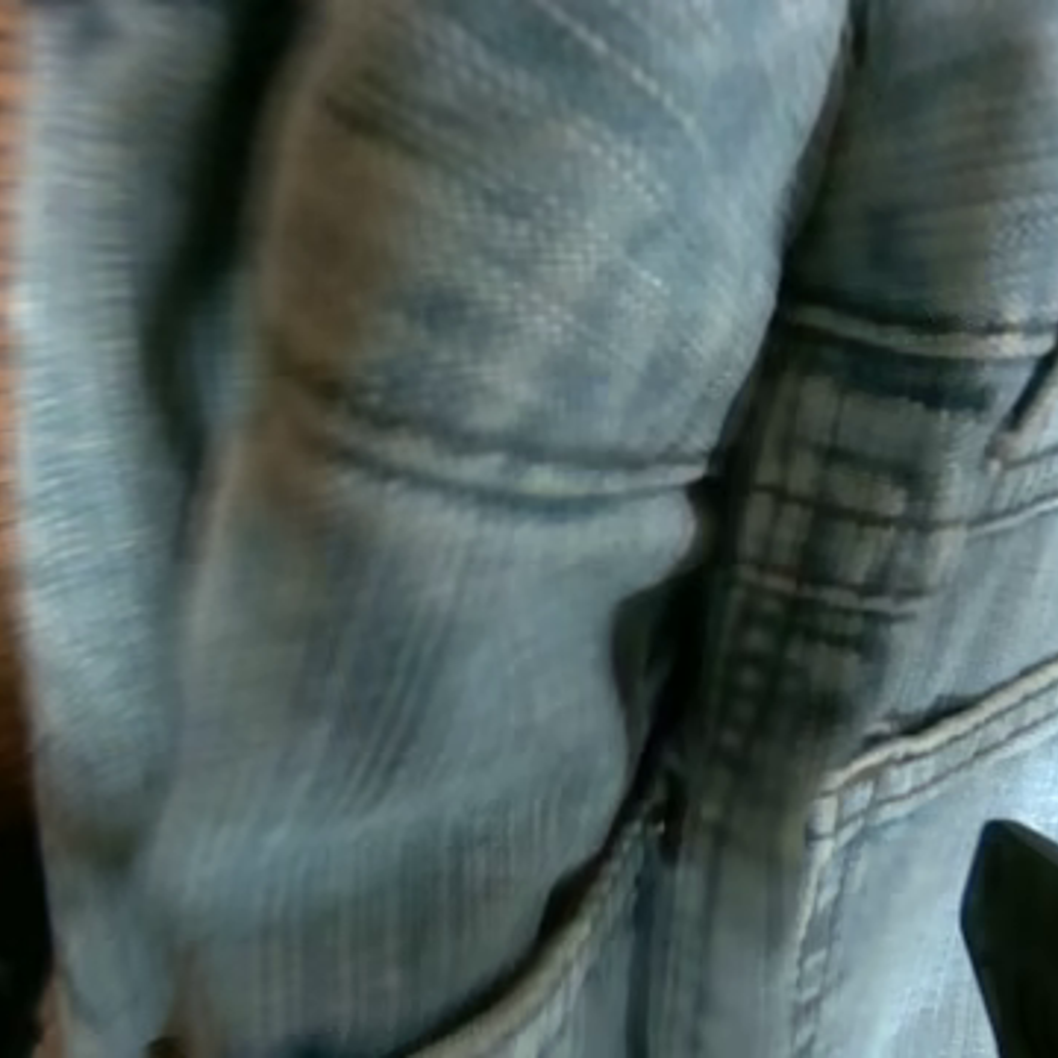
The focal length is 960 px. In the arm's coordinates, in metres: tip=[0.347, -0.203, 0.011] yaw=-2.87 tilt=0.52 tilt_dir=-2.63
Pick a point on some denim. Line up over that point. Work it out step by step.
Denim: at (739, 407)
Spot straight below the gripper: (493, 854)
Offset right in the picture ≈ 0.033 m
Offset up in the picture ≈ 0.043 m
Picture right, in the arm's axes = (cos(yaw), sin(yaw)) = (cos(-2.87), sin(-2.87)) = (-0.963, -0.268)
Picture up, in the arm's axes = (-sin(yaw), cos(yaw)) = (0.268, -0.963)
Move = offset right × picture right + offset up × picture up = 0.033 × (-0.963, -0.268) + 0.043 × (0.268, -0.963) = (-0.020, -0.050) m
Goal = tip + move = (0.347, -0.203) + (-0.020, -0.050) = (0.327, -0.253) m
Length of the move = √((-0.020)² + (-0.050)²) = 0.054 m
Already lined up (within 0.02 m)? 0.054 ≥ 0.02, so no
